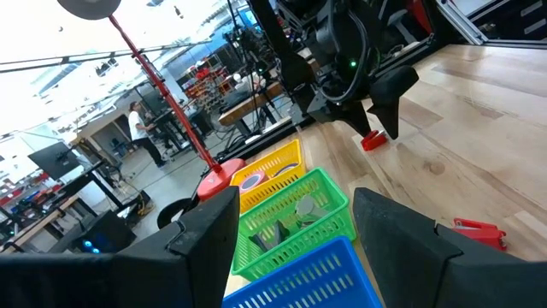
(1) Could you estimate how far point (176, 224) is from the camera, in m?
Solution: Around 0.074 m
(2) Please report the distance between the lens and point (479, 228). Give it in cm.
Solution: Around 24.3 cm
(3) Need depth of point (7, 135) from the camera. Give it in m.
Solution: Around 3.356 m
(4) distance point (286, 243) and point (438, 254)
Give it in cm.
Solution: Around 25.5 cm
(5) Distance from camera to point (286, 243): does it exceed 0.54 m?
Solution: No
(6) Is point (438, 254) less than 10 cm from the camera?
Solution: Yes
